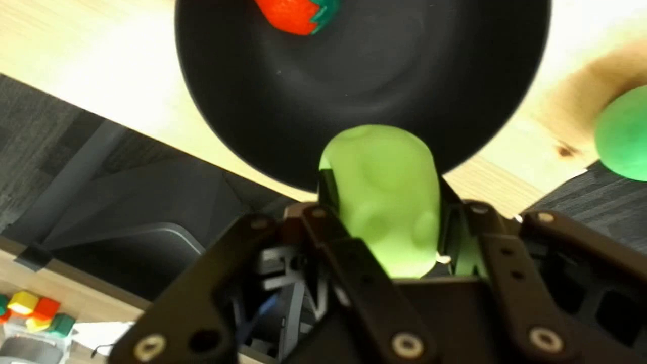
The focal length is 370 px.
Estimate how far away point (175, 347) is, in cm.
7.2
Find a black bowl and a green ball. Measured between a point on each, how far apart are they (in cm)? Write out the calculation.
Black bowl: at (416, 64), depth ≈ 23.2 cm
Green ball: at (620, 132), depth ≈ 21.8 cm
Offset in the image plane ≈ 12.4 cm
Depth offset = 23.2 - 21.8 = 1.4 cm
Distance = √(offset in the image plane² + depth offset²) = √(12.4² + 1.4²) = 12.5 cm
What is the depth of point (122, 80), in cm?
26.5
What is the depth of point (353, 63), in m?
0.237
